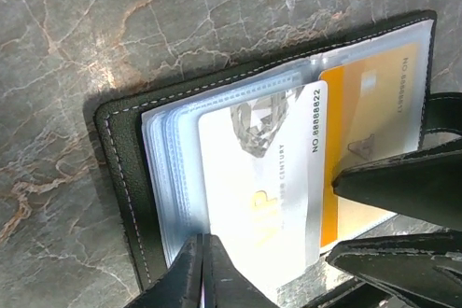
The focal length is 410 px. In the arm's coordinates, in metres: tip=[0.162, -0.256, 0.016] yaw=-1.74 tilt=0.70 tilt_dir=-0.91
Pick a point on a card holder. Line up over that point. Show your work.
Card holder: at (118, 116)
Where the gripper would land: (189, 233)
Gap right in the image ≈ -0.028 m
Gap up in the image ≈ 0.049 m
Image right, in the arm's axes = (cos(yaw), sin(yaw)) = (cos(-1.74), sin(-1.74)) = (-0.168, -0.986)
Image up, in the arm's axes = (-sin(yaw), cos(yaw)) = (0.986, -0.168)
Move = gap right × image right + gap up × image up = -0.028 × (-0.168, -0.986) + 0.049 × (0.986, -0.168) = (0.053, 0.019) m
New position = tip + move = (0.162, -0.256) + (0.053, 0.019) = (0.215, -0.237) m
Distance to move = √(0.053² + 0.019²) = 0.056 m
Lined up to begin with (within 0.02 m)? 0.056 ≥ 0.02, so no
